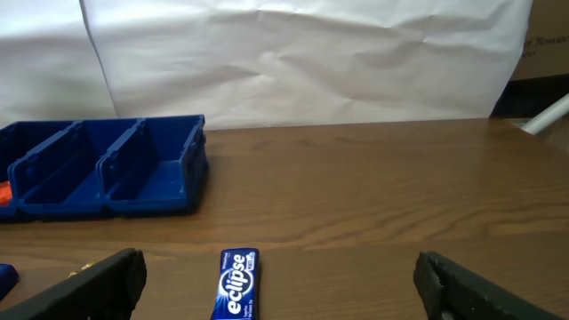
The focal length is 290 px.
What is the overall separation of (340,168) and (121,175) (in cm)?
32.1

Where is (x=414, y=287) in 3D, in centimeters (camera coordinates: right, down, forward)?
(12.8, 12.2, 28.2)

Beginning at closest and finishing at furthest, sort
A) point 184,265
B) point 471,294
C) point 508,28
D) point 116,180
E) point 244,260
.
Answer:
point 471,294, point 244,260, point 184,265, point 116,180, point 508,28

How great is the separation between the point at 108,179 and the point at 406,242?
362mm

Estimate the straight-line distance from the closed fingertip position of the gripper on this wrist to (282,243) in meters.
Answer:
0.246

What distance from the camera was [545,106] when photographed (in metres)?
0.772

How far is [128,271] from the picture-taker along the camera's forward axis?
0.087 m

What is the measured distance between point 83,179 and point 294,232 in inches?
13.54

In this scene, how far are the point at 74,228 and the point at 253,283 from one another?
25.7cm

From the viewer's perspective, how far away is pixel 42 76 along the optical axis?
0.536 meters

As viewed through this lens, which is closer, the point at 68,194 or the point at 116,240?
the point at 116,240

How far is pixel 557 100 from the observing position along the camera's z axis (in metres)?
0.763

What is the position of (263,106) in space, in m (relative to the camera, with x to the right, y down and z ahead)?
(-0.040, -0.117, 0.602)

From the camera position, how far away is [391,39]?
553mm

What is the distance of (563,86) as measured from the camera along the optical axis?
29.18 inches

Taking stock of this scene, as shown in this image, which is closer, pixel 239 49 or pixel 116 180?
pixel 116 180

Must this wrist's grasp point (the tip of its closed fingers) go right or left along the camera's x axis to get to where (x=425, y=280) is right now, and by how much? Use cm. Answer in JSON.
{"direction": "right", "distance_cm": 4.6}

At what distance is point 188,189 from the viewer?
36.8cm

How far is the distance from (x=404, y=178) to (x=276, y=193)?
200mm

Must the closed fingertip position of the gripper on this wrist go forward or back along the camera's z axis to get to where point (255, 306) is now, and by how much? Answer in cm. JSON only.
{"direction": "forward", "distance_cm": 15.2}

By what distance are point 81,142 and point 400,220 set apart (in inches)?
18.91

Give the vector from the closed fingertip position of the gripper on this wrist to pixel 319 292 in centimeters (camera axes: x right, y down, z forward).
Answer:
(3.5, 9.4, 18.1)

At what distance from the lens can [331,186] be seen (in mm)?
436

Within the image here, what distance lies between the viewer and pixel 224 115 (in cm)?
60.6

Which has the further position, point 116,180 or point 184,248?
point 116,180

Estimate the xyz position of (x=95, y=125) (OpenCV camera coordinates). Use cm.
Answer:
(-29.9, -5.9, 46.2)

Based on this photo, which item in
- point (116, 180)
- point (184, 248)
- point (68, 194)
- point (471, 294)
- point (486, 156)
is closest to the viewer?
point (471, 294)
